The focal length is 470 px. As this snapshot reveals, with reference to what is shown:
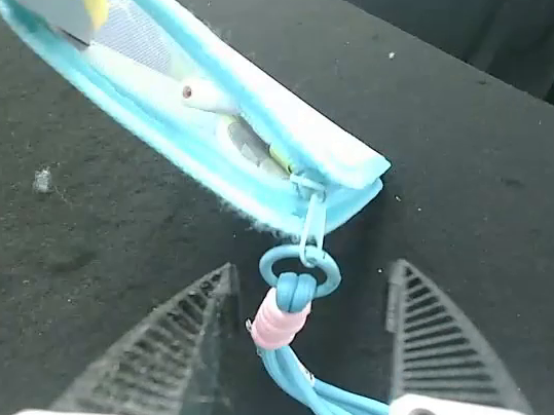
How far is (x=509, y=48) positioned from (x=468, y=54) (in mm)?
49

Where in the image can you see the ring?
(301,269)

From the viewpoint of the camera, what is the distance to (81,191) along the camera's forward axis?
259 millimetres

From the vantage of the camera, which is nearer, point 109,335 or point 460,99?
point 109,335

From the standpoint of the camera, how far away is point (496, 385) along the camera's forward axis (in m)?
0.09

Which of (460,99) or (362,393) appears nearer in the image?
(362,393)

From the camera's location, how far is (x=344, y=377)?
21.3cm

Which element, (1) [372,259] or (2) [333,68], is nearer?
(1) [372,259]

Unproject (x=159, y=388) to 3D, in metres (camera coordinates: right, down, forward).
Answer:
(-0.022, 0.034, 0.087)

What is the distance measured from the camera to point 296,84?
1.142 ft

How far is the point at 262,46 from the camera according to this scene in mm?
376

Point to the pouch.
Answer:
[211, 104]

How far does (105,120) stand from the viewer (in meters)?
0.30

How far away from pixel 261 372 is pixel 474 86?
0.29 metres

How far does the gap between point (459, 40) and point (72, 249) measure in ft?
1.87

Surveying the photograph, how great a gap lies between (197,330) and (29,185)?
19.8cm

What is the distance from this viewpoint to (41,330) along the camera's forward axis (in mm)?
208

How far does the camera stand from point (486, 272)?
0.26 metres

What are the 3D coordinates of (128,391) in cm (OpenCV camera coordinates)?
(-2.7, 3.4, 8.6)
